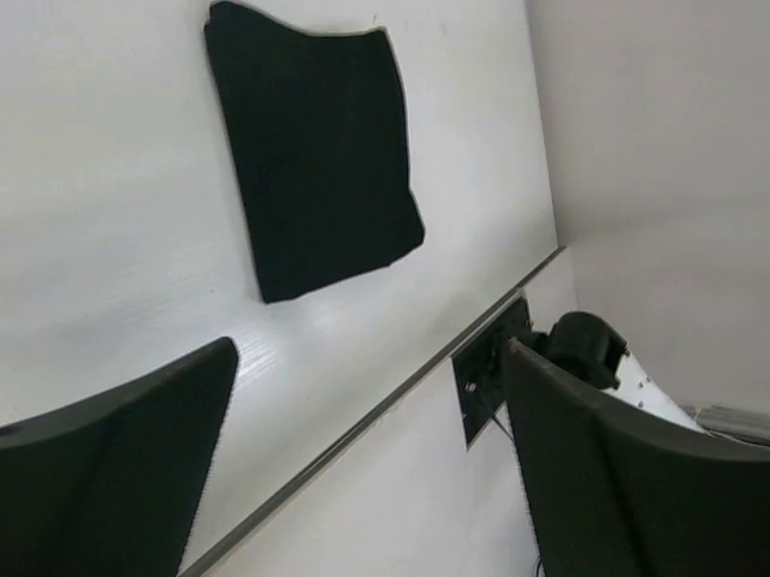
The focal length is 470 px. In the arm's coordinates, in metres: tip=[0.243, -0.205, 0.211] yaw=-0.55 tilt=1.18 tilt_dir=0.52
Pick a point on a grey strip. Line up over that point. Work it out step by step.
Grey strip: at (301, 480)
Where the gripper would land: (123, 332)
Error right in the picture ≈ 0.141 m
Error up in the picture ≈ -0.120 m
Picture right, in the arm's axes = (cos(yaw), sin(yaw)) = (cos(-0.55), sin(-0.55)) = (0.853, -0.523)
Picture up, in the arm's axes = (-sin(yaw), cos(yaw)) = (0.523, 0.853)
Move = error right × picture right + error up × picture up = 0.141 × (0.853, -0.523) + (-0.120) × (0.523, 0.853) = (0.058, -0.176) m
Target = tip + move = (0.243, -0.205) + (0.058, -0.176) = (0.301, -0.381) m
Length of the move = √(0.058² + (-0.176)²) = 0.185 m
Lined up already (within 0.02 m)? 0.185 ≥ 0.02, so no
